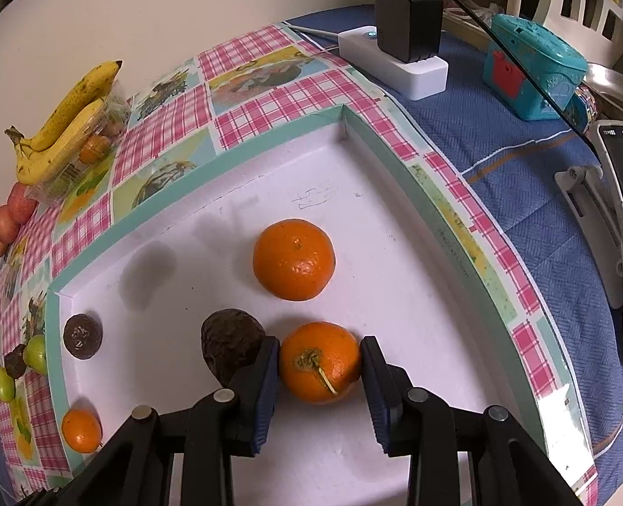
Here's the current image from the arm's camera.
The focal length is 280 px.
More than 8 centimetres between the camera and the spot at (186, 176)? Reply YES or NO.
YES
How far does the camera sit from the spot at (421, 261), in centimetres? A rough figure will do.
14
Check whether the spot at (254, 227) lies at a greater depth than the spot at (237, 60). Reply YES or NO.
NO
Would the spot at (285, 83) be farther from the viewpoint than the spot at (392, 304)? Reply YES or NO.
YES
How far off is the spot at (422, 283) from whoever took this picture, in centimetres? A rough figure will do.
13
How far do you reckon the spot at (186, 176) is from the spot at (254, 227), in centimetres? A rough figure will do.
6
Tell me the distance between the spot at (392, 304) and the spot at (422, 283). Measure in centimetres. A rough figure will do.
2
